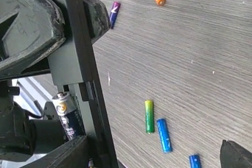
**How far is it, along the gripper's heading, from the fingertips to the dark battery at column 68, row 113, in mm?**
11 millimetres

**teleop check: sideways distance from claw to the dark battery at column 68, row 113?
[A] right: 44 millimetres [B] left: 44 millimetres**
B

